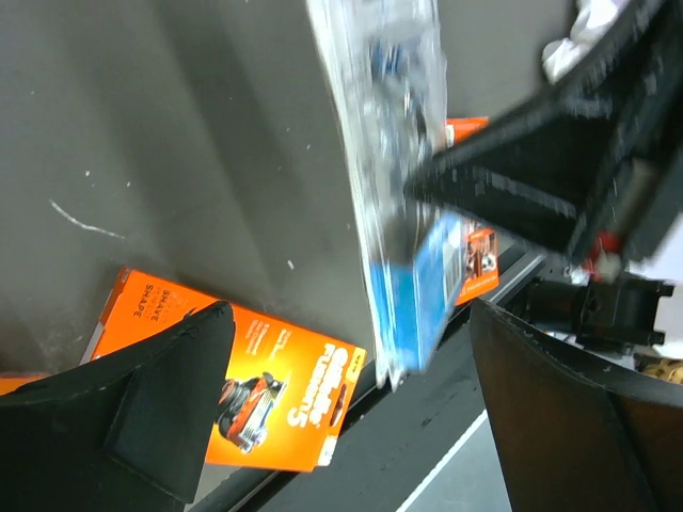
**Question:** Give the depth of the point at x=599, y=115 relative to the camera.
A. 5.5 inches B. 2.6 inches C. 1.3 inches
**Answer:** A

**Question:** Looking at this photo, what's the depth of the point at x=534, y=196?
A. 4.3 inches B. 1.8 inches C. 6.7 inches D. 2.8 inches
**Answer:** C

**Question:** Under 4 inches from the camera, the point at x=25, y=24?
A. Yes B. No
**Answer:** B

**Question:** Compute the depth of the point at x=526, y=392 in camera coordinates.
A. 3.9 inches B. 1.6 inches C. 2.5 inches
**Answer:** A

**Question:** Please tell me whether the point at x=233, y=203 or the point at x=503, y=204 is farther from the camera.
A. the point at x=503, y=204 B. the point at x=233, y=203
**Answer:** B

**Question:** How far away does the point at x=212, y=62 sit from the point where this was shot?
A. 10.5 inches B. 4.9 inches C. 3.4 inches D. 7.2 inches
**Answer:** A

